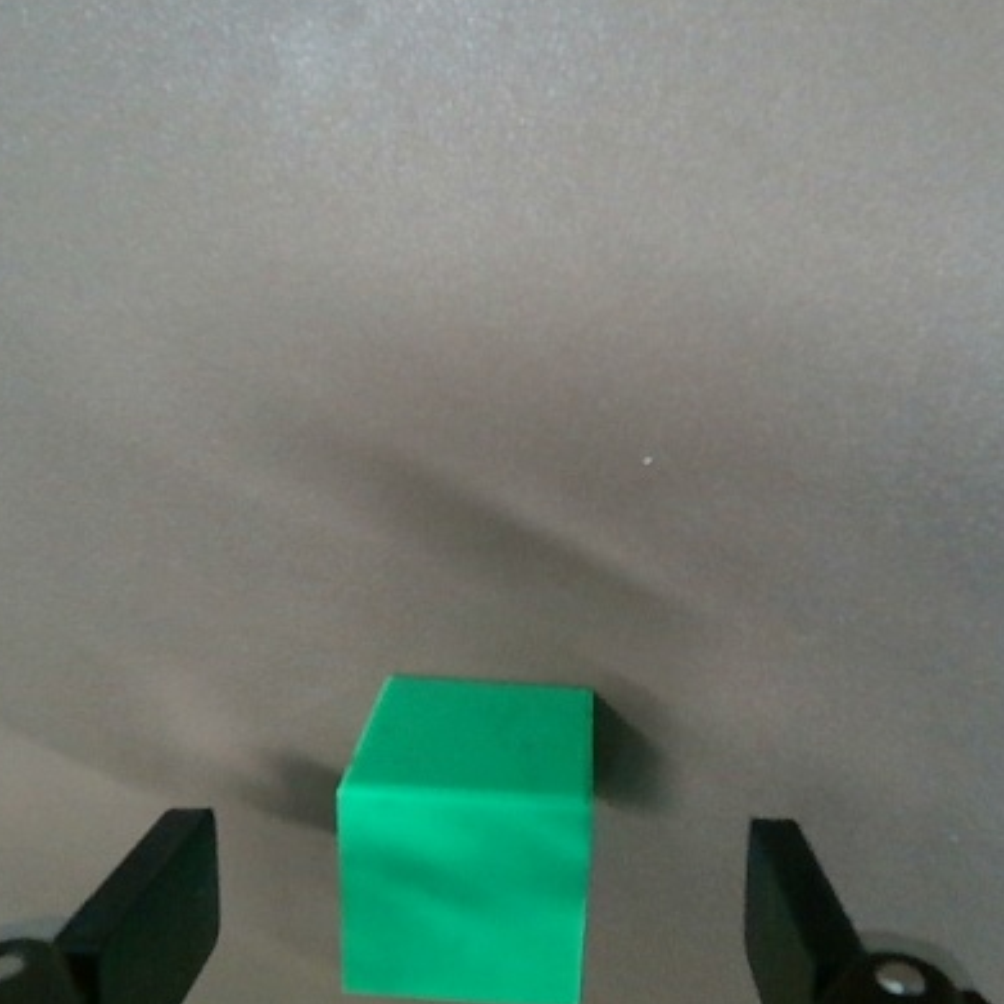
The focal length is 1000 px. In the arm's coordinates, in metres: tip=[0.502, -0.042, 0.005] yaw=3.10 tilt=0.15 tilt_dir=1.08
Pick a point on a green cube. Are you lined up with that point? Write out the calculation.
Green cube: at (468, 871)
Spot straight below the gripper: (482, 887)
Error right in the image ≈ 0.003 m
Error up in the image ≈ 0.021 m
Image right, in the arm's axes = (cos(yaw), sin(yaw)) = (cos(3.10), sin(3.10)) = (-0.999, 0.042)
Image up, in the arm's axes = (-sin(yaw), cos(yaw)) = (-0.042, -0.999)
Move = error right × image right + error up × image up = 0.003 × (-0.999, 0.042) + 0.021 × (-0.042, -0.999) = (-0.004, -0.021) m
New position = tip + move = (0.502, -0.042) + (-0.004, -0.021) = (0.498, -0.063) m
Distance to move = √((-0.004)² + (-0.021)²) = 0.021 m
Lined up (within 0.02 m)? 0.021 ≥ 0.02, so no
